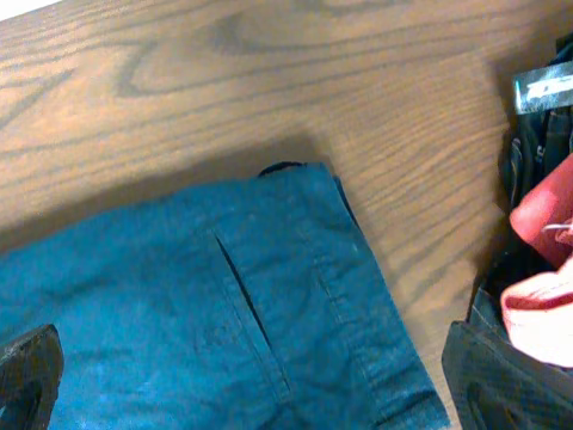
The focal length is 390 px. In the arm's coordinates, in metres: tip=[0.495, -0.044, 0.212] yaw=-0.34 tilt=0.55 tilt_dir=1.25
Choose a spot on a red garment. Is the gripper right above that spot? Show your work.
Red garment: pixel (546, 207)
Going straight down, the gripper lands at: (252, 292)
Error right in the picture ≈ 0.202 m
Error up in the picture ≈ 0.061 m
Picture right, in the arm's axes = (cos(yaw), sin(yaw)) = (cos(-0.34), sin(-0.34)) = (0.943, -0.333)
Picture up, in the arm's axes = (-sin(yaw), cos(yaw)) = (0.333, 0.943)
Move = error right * picture right + error up * picture up = 0.202 * (0.943, -0.333) + 0.061 * (0.333, 0.943) = (0.211, -0.010) m
Goal = tip + move = (0.495, -0.044) + (0.211, -0.010) = (0.706, -0.054) m
Length of the move = sqrt(0.211^2 + (-0.010)^2) = 0.211 m
Lined up (within 0.02 m)? 0.211 >= 0.02, so no
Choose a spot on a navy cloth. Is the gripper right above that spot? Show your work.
Navy cloth: pixel (209, 292)
Going straight down, the gripper lands at: (252, 292)
Error right in the picture ≈ -0.033 m
Error up in the picture ≈ -0.001 m
Picture right, in the arm's axes = (cos(yaw), sin(yaw)) = (cos(-0.34), sin(-0.34)) = (0.943, -0.333)
Picture up, in the arm's axes = (-sin(yaw), cos(yaw)) = (0.333, 0.943)
Move = error right * picture right + error up * picture up = -0.033 * (0.943, -0.333) + (-0.001) * (0.333, 0.943) = (-0.031, 0.010) m
Goal = tip + move = (0.495, -0.044) + (-0.031, 0.010) = (0.464, -0.034) m
Length of the move = sqrt((-0.031)^2 + 0.010^2) = 0.033 m
Lined up (within 0.02 m)? 0.033 >= 0.02, so no
